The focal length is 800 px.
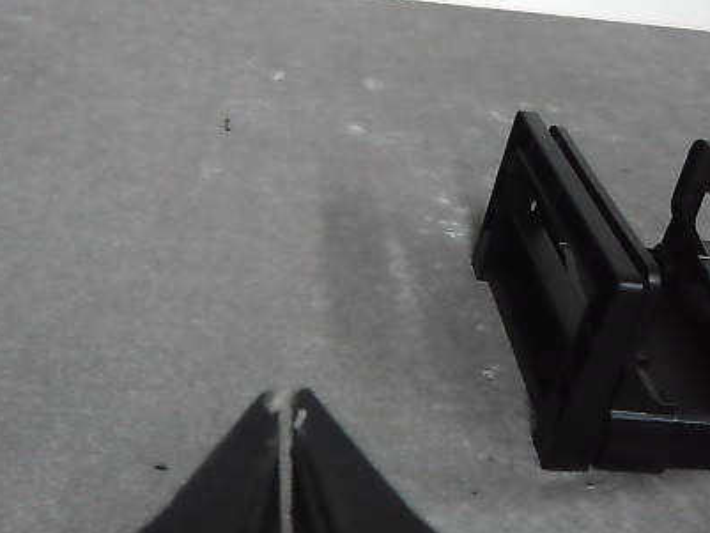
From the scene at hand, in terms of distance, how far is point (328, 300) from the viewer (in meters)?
0.337

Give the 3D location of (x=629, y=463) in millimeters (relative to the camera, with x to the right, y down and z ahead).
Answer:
(92, 66, 285)

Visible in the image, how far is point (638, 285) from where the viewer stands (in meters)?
0.241

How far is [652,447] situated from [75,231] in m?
0.243

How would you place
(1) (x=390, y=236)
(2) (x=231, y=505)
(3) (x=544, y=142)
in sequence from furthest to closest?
(1) (x=390, y=236) → (3) (x=544, y=142) → (2) (x=231, y=505)

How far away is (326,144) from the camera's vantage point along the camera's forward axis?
45.0 centimetres

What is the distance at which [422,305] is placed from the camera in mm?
344

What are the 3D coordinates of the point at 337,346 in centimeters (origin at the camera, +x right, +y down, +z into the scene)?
(-0.7, 3.1, 31.3)

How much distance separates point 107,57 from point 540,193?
0.323 metres

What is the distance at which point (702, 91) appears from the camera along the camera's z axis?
60.6 centimetres

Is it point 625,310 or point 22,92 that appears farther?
point 22,92

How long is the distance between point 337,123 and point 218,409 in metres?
0.244

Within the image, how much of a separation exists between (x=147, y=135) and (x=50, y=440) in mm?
217

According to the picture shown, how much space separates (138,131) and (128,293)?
0.142m

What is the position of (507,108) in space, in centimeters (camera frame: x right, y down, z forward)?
(9.8, -10.3, 52.8)

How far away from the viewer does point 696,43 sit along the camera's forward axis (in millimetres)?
697

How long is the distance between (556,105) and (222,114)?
22.8cm

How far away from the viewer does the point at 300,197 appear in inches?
15.77

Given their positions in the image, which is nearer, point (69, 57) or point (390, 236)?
point (390, 236)

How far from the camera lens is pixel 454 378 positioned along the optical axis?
31.0cm

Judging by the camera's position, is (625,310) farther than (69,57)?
No

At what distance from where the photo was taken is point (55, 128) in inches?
16.49

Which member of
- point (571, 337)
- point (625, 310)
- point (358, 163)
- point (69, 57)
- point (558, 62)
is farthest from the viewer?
point (558, 62)
